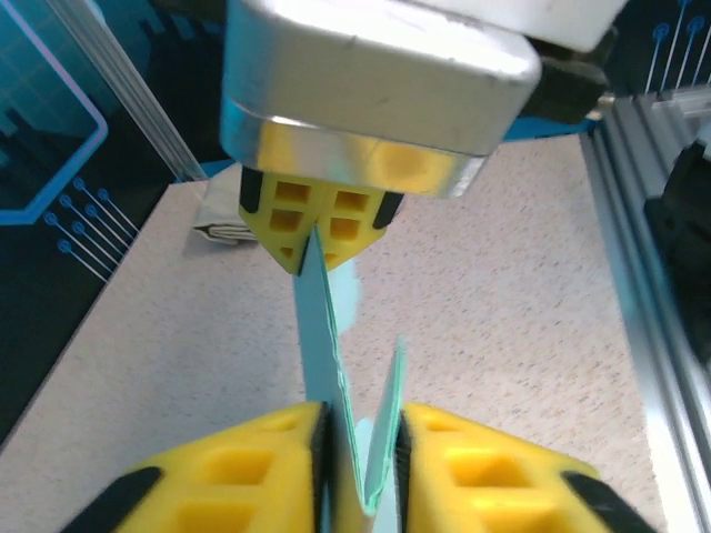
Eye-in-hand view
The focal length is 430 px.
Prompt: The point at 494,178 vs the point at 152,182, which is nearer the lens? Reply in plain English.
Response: Between the point at 494,178 and the point at 152,182, the one that comes first in depth is the point at 494,178.

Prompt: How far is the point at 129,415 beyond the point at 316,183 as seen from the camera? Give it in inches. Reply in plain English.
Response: Seen from the camera, the point at 129,415 lies further off than the point at 316,183 by about 14.8 in.

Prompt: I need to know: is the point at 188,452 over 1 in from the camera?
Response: yes

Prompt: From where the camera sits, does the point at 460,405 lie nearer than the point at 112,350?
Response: yes

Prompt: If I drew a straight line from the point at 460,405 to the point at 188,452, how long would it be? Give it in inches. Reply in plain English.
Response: The estimated distance from the point at 188,452 to the point at 460,405 is 14.9 in.

